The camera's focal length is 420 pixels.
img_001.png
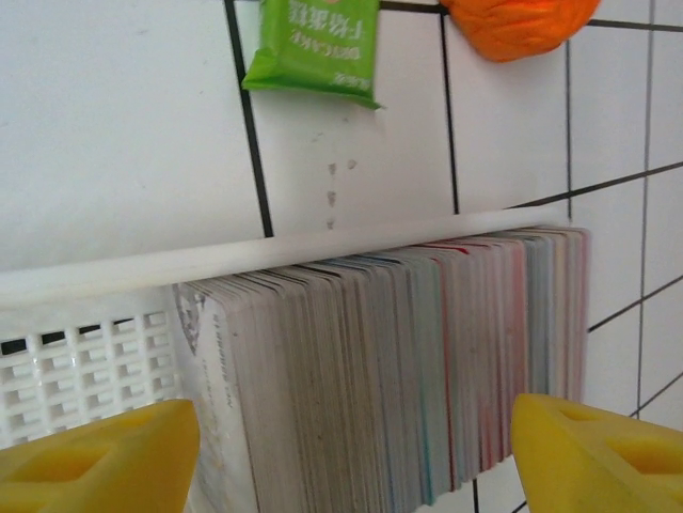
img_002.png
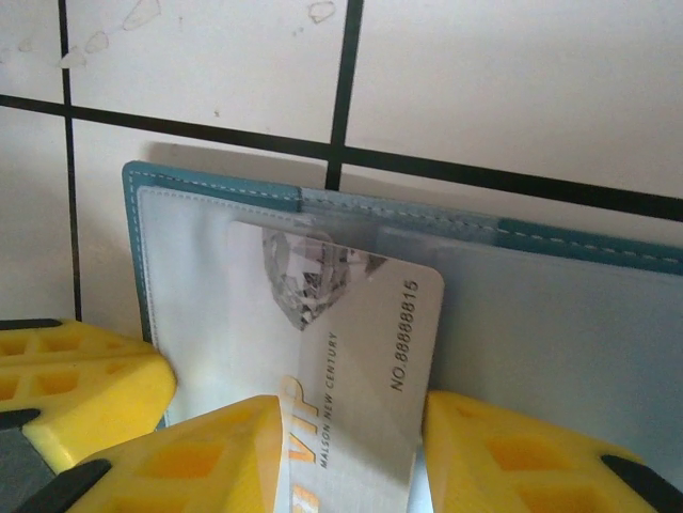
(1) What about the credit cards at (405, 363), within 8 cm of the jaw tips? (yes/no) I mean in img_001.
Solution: yes
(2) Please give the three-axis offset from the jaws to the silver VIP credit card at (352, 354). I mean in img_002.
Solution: 0.0 cm right, 1.2 cm up, 0.6 cm forward
